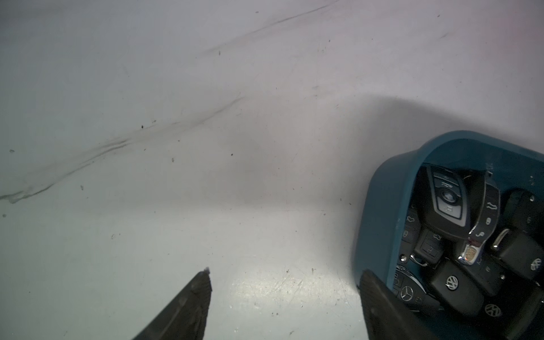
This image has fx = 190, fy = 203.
To get the tool pointing straight at the shallow teal plastic storage box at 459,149, which way do I go and by how much? Measure in cm.
Move 14.3 cm right and 3.4 cm up.

How far ahead of the fingertips, along the approach axis, is the shallow teal plastic storage box? Measure in cm.
About 7.8 cm.

How far ahead of the fingertips, along the approach axis, is the black-and-silver BMW fob at 444,215? Measure in cm.
Something like 5.6 cm.

The black-and-silver BMW fob at 444,215, relative to the gripper: left side or right side?
That's right.

